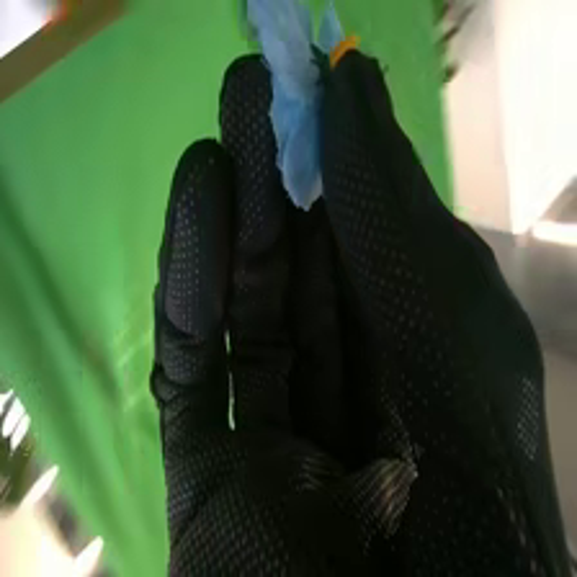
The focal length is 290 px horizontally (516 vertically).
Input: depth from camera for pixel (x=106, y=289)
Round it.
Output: Around 112 centimeters.
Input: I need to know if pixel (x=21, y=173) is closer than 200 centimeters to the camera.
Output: yes
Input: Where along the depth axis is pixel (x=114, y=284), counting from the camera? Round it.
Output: Close to 112 centimeters.
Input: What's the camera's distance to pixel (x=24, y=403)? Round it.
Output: Looks like 110 centimeters.
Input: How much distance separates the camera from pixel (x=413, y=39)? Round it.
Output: I'd estimate 135 centimeters.
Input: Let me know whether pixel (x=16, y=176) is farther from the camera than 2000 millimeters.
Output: no
